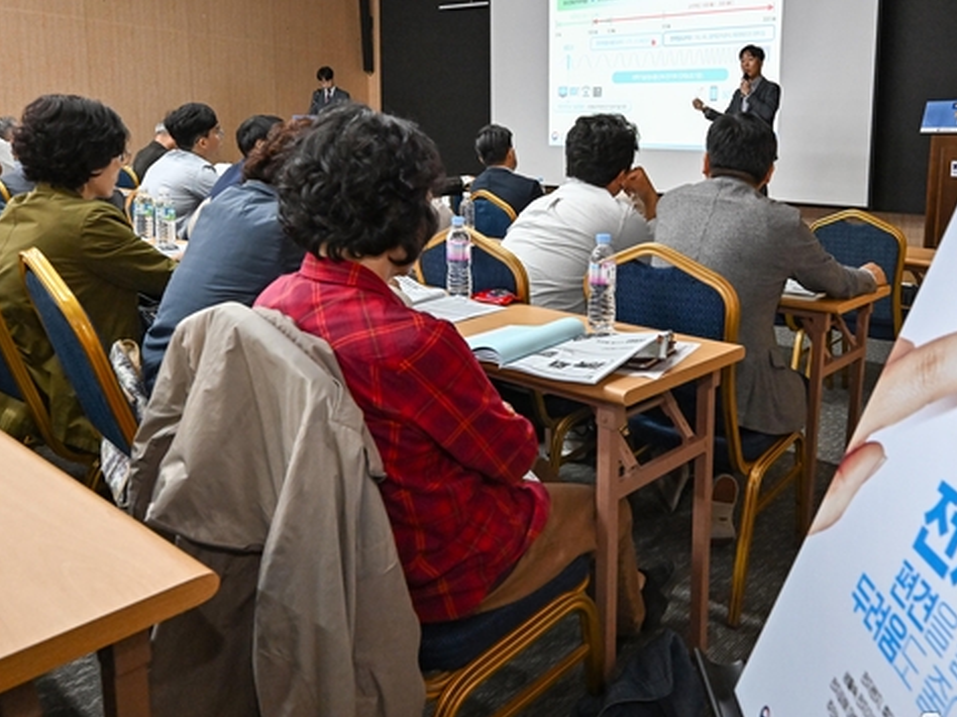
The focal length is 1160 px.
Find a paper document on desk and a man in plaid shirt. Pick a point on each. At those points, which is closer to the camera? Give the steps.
Paper document on desk: pixel (584, 356), depth: about 224.4 cm
Man in plaid shirt: pixel (422, 380), depth: about 177.1 cm
Depths: 177.1 < 224.4
Closer: man in plaid shirt
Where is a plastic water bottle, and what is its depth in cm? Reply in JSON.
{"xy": [602, 287], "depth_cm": 274.1}
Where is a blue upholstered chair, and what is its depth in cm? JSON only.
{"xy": [717, 322], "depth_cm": 254.4}
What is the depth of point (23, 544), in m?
1.407
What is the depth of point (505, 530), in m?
1.940
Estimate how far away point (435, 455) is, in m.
1.833
